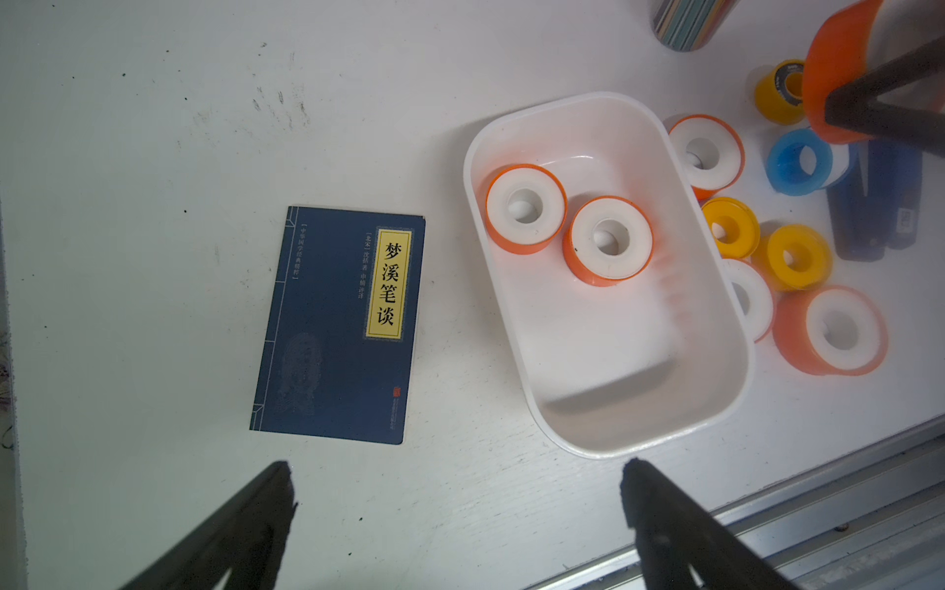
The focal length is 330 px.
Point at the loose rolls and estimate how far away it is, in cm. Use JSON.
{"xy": [793, 258], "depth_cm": 30.7}
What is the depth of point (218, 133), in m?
0.33
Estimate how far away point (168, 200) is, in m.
0.32
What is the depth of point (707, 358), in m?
0.24
